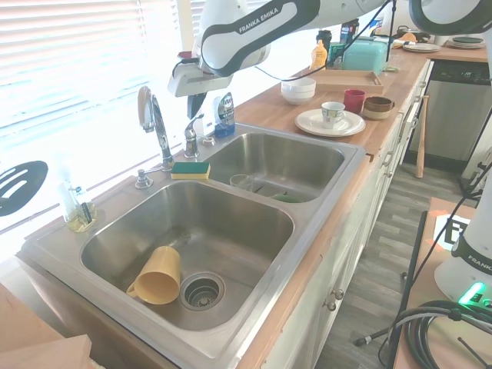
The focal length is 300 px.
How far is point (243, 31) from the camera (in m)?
0.571
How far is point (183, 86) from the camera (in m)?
0.754
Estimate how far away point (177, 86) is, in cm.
74.1
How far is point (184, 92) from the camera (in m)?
0.771
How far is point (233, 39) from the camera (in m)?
0.584
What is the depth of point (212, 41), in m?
0.599
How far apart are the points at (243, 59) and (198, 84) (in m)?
0.219
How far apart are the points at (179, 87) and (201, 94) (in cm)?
10.0
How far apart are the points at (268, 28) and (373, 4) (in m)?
0.181
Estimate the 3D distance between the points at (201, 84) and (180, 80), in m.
0.080
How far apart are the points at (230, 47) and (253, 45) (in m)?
0.047
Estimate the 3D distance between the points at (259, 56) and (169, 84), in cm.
23.4
